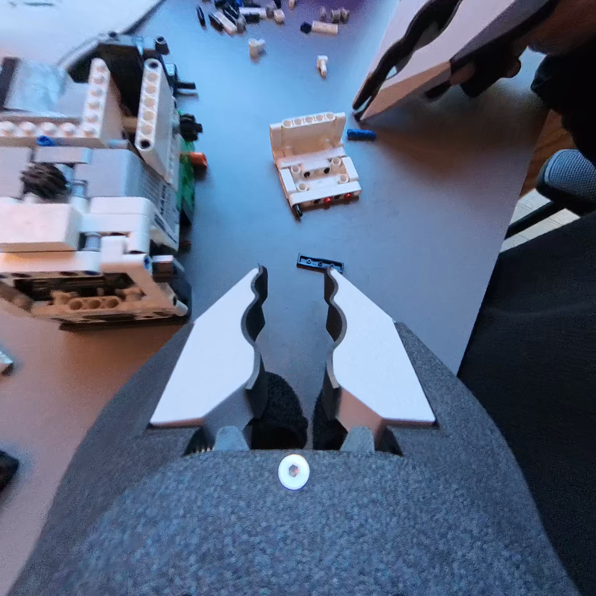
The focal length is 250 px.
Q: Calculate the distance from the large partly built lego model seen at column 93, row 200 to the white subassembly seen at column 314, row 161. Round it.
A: roughly 14 centimeters
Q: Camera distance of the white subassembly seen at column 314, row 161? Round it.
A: roughly 19 centimeters
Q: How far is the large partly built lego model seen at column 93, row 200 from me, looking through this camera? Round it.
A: roughly 10 centimeters
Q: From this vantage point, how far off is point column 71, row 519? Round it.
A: roughly 5 centimeters
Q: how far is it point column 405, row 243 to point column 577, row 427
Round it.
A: roughly 13 centimeters
